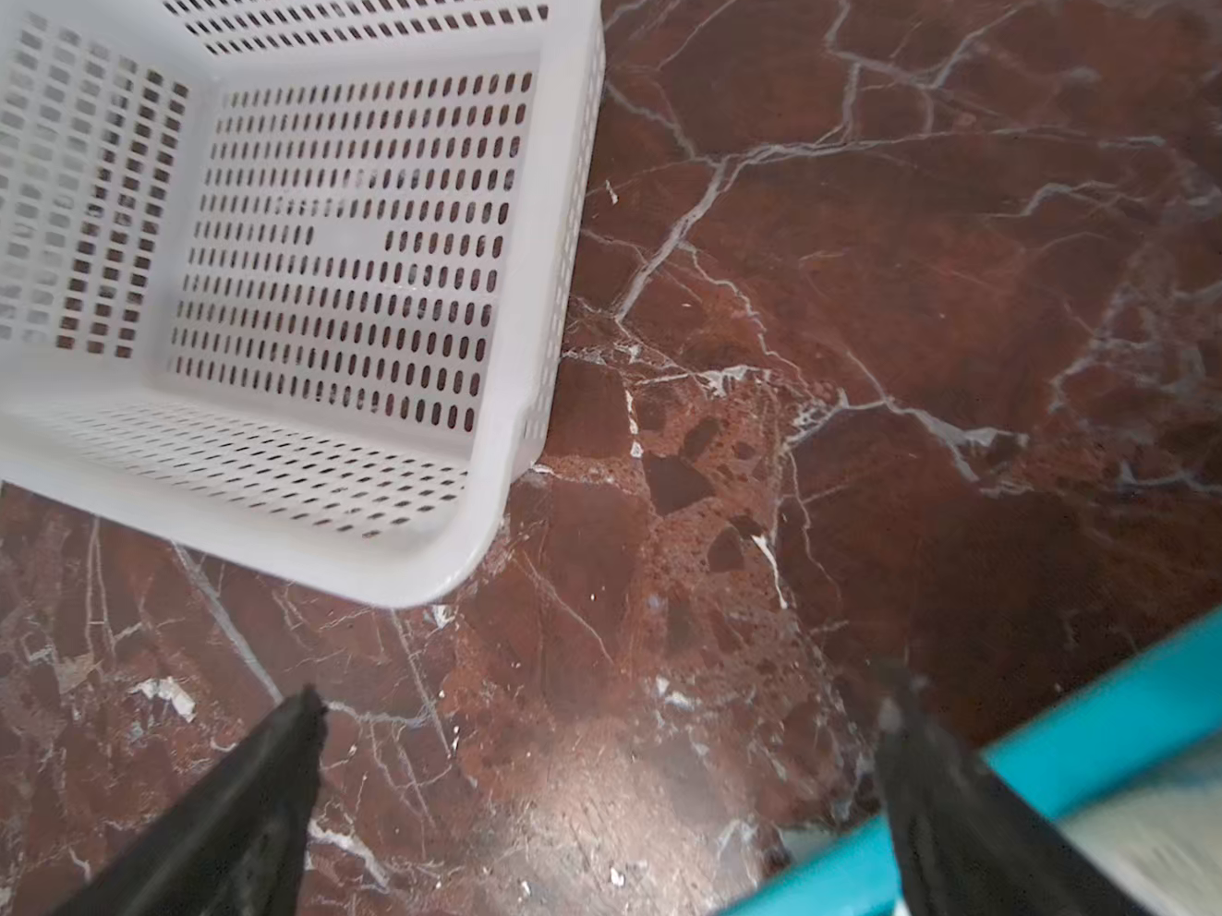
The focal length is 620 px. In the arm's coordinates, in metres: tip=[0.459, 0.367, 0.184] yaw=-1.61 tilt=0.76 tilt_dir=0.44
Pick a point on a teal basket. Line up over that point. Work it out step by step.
Teal basket: pixel (1170, 701)
Spot straight below the gripper: (754, 584)
Offset right in the image ≈ 0.092 m
Offset up in the image ≈ -0.004 m
Image right, in the arm's axes = (cos(yaw), sin(yaw)) = (cos(-1.61), sin(-1.61)) = (-0.039, -0.999)
Image up, in the arm's axes = (-sin(yaw), cos(yaw)) = (0.999, -0.039)
Move = offset right × image right + offset up × image up = 0.092 × (-0.039, -0.999) + (-0.004) × (0.999, -0.039) = (-0.008, -0.092) m
New position = tip + move = (0.459, 0.367) + (-0.008, -0.092) = (0.451, 0.275) m
Length of the move = √((-0.008)² + (-0.092)²) = 0.092 m
Lined up before the move (within 0.02 m)? 0.092 ≥ 0.02, so no
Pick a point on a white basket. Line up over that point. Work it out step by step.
White basket: pixel (247, 247)
Spot straight below the gripper: (754, 584)
Offset right in the image ≈ -0.285 m
Offset up in the image ≈ 0.171 m
Image right, in the arm's axes = (cos(yaw), sin(yaw)) = (cos(-1.61), sin(-1.61)) = (-0.039, -0.999)
Image up, in the arm's axes = (-sin(yaw), cos(yaw)) = (0.999, -0.039)
Move = offset right × image right + offset up × image up = -0.285 × (-0.039, -0.999) + 0.171 × (0.999, -0.039) = (0.182, 0.278) m
New position = tip + move = (0.459, 0.367) + (0.182, 0.278) = (0.641, 0.645) m
Length of the move = √(0.182² + 0.278²) = 0.332 m
Lined up before the move (within 0.02 m)? 0.332 ≥ 0.02, so no
